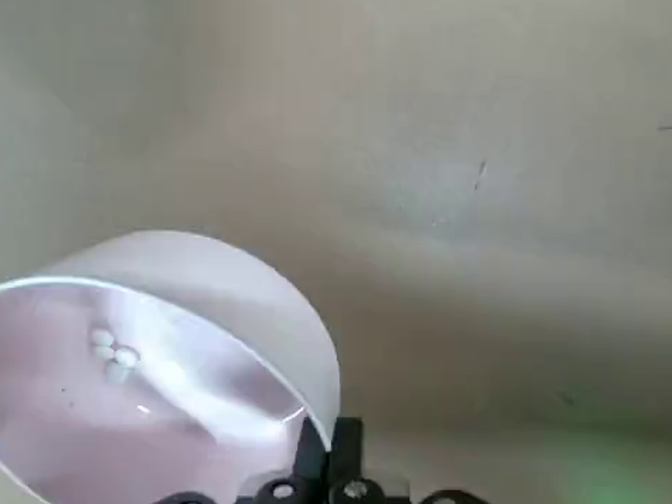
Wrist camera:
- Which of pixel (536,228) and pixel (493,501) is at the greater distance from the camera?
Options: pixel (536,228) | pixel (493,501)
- pixel (493,501)
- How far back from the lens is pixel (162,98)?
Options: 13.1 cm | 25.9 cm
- 25.9 cm
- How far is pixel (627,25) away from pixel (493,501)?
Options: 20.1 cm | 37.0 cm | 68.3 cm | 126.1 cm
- 37.0 cm
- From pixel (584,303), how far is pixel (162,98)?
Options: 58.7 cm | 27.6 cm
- 27.6 cm
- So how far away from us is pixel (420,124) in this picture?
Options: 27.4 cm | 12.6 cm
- 27.4 cm
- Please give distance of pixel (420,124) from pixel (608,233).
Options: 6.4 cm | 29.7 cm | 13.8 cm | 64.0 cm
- 13.8 cm
